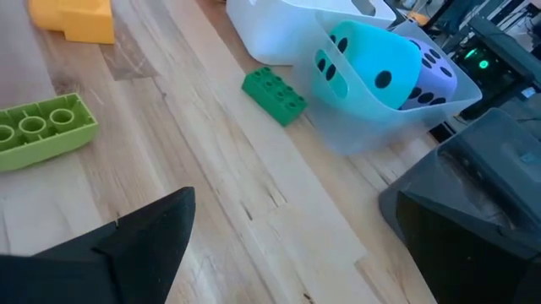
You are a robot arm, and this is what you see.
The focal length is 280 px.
Q: Determine if the end effector, advanced 22 centimeters along its pointing direction, would still be short of the teal dotted die at pixel [382, 55]. Yes or no?
A: No.
Q: Determine if the end effector, advanced 10 centimeters along its pointing direction, would still be short of the green brick at pixel [273, 94]. Yes or no?
A: Yes.
Q: Determine if the end effector, advanced 30 centimeters along its pointing direction, would still be short of the white bin at pixel [361, 132]. Yes or no?
A: No.
Q: What vertical correction in the tool frame aligns the tool tip with the green brick at pixel [273, 94] in centimetres? Tell me briefly.
A: Estimate: 1.3 centimeters up.
Q: My hand camera: how far up or down to the teal dotted die at pixel [382, 55] from my aim in centimetres? Tell me briefly.
A: A correction of 5.1 centimeters up.
Q: How far do the fingertips need to slide left or right to match up with the white bin at pixel [361, 132] in centimetres? Tell me briefly.
A: Maybe 7.5 centimeters right.
